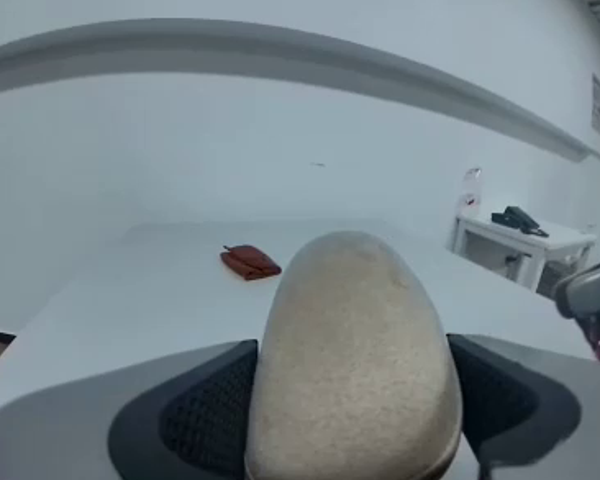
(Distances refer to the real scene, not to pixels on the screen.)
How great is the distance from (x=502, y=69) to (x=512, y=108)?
0.25 metres

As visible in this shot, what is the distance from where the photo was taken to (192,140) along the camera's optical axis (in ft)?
2.91

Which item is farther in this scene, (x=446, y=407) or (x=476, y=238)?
(x=476, y=238)

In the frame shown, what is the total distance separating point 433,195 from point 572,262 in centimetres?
153.2

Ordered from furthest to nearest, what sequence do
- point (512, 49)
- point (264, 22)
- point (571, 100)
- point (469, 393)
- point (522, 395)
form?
point (571, 100) > point (512, 49) > point (264, 22) > point (469, 393) > point (522, 395)

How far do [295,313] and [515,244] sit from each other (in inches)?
48.53

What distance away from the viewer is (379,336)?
7.3 centimetres

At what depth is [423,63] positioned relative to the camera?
792 millimetres

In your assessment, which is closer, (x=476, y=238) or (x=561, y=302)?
(x=561, y=302)

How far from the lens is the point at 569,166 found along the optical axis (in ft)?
4.15

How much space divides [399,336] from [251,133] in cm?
97.6

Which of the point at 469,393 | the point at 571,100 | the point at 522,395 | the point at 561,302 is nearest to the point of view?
the point at 522,395

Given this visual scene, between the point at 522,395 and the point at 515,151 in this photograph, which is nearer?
the point at 522,395

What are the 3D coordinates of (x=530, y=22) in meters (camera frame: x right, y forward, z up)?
(1.306, 0.753, 1.358)

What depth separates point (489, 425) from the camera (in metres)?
0.06

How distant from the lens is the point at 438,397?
66 mm

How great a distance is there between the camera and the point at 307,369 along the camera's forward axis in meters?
0.08

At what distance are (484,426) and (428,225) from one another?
1273 mm

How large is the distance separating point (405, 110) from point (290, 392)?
1.20 meters

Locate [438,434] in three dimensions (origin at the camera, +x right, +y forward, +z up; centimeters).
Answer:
(4.2, 6.3, -6.8)

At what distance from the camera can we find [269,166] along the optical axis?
96.5 centimetres

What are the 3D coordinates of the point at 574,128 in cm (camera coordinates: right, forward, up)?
(201.7, 103.2, 85.6)

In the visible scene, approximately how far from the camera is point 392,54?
0.77 metres
